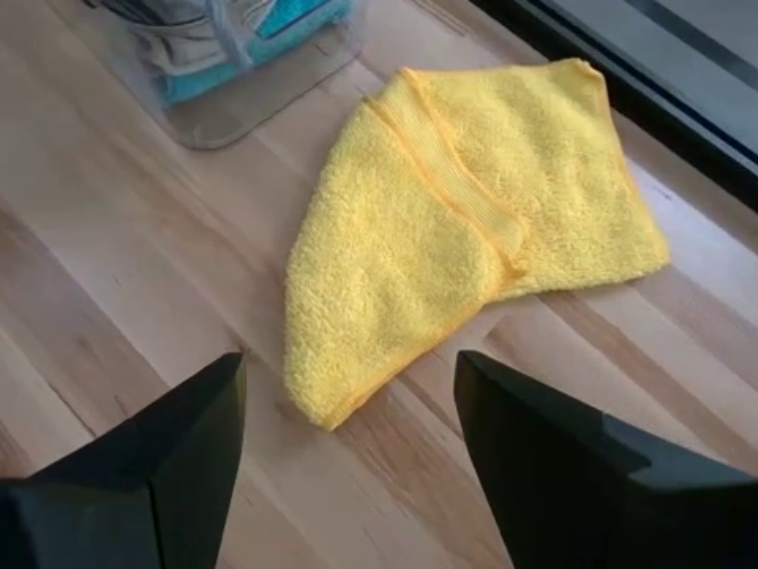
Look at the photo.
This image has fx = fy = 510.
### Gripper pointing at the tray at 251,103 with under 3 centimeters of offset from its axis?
no

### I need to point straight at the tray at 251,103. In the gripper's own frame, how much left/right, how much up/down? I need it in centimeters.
left 4.6, up 5.1

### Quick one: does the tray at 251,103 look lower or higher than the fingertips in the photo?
higher

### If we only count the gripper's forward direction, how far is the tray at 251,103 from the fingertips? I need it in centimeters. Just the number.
24.5

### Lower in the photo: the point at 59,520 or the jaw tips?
the point at 59,520

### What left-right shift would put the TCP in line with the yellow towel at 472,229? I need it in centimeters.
right 7.9

